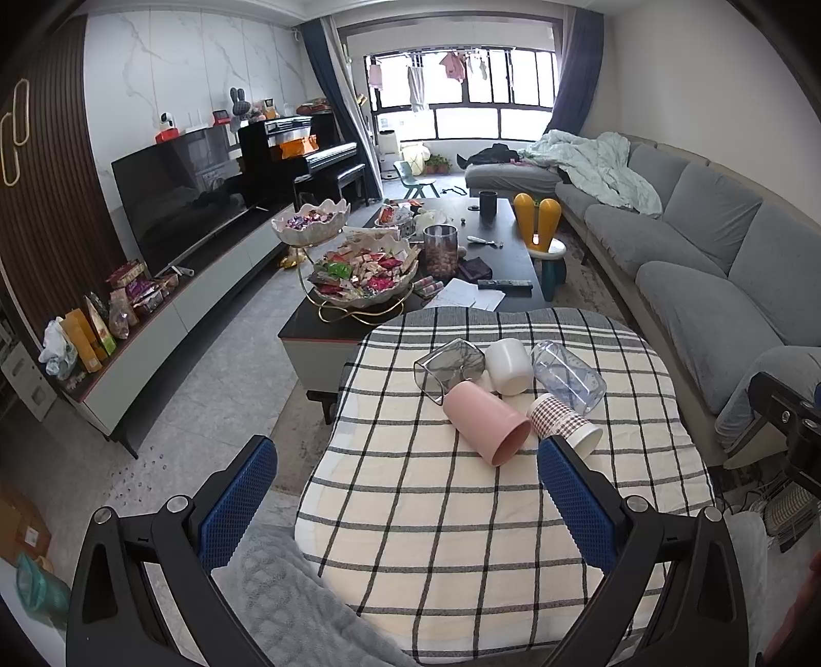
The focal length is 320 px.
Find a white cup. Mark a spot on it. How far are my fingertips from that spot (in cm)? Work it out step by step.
Where the fingertips would meet: at (406, 430), depth ≈ 13.1 cm
White cup: at (509, 365), depth ≈ 43.8 cm
Ahead = object depth - fingertip depth = 43.8 - 13.1 = 30.7 cm
Right of the fingertips ≈ 14.9 cm
Down from the fingertips ≈ -1.1 cm
Distance = √(ahead² + right² + down²) = √(30.7² + 14.9² + (-1.1)²) = 34.1 cm
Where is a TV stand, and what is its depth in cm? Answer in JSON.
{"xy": [170, 317], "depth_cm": 116.9}
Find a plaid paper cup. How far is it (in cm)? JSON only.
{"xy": [562, 424], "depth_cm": 34.9}
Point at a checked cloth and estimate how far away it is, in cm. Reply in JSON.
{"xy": [436, 513], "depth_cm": 34.2}
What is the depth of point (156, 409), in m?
1.161
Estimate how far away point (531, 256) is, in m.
1.384
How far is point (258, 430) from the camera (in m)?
1.070
